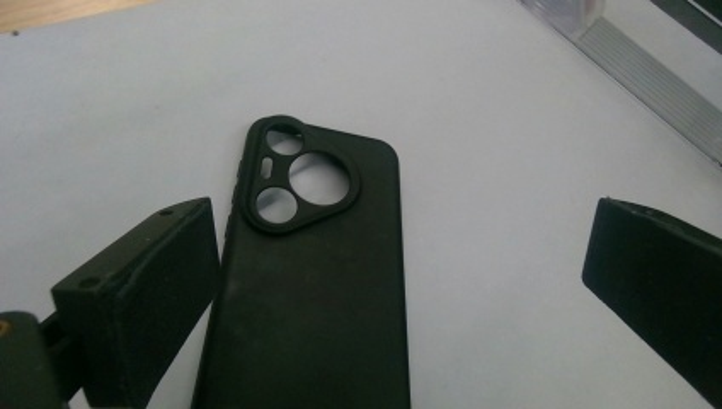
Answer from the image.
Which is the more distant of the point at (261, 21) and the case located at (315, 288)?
The point at (261, 21)
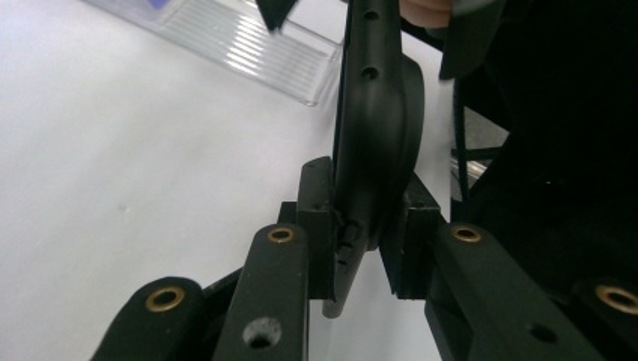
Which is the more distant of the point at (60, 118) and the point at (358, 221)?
The point at (60, 118)
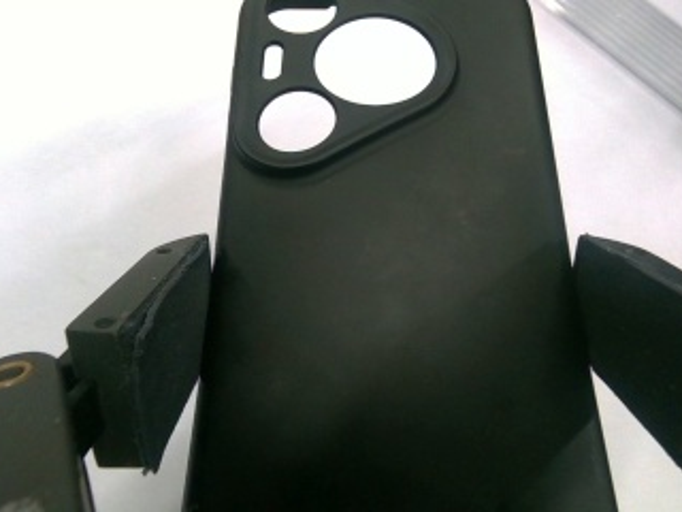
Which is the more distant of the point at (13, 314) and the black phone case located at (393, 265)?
The point at (13, 314)
